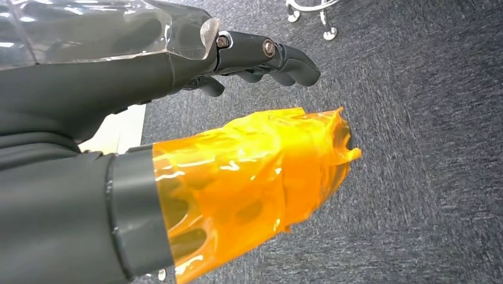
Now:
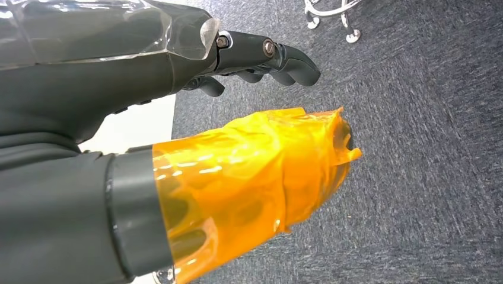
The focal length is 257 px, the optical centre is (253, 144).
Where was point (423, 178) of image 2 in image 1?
[381, 172]
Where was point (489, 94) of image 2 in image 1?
[442, 100]
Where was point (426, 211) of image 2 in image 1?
[381, 202]
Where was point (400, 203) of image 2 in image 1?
[360, 194]
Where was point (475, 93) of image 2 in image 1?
[431, 98]
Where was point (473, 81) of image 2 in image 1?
[430, 87]
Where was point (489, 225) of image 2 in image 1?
[431, 216]
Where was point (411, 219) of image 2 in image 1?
[368, 208]
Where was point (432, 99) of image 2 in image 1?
[395, 100]
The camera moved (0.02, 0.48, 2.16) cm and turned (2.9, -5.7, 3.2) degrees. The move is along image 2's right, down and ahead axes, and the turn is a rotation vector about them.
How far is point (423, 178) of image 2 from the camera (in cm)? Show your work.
In image 1: (381, 172)
Lens distortion: small
With the camera's turn undone = (381, 172) rotated by (-2.9, 5.7, -3.2) degrees = (418, 179)
Disparity in x = 418 - 423 = -5 px, too small to triangulate
Depth ≈ 60.0 cm
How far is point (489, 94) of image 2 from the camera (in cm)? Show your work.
In image 1: (442, 100)
Lens distortion: small
With the camera's turn undone = (442, 100) rotated by (-2.9, 5.7, -3.2) degrees = (480, 98)
Disparity in x = 480 - 489 = -9 px, too small to triangulate
Depth ≈ 56.0 cm
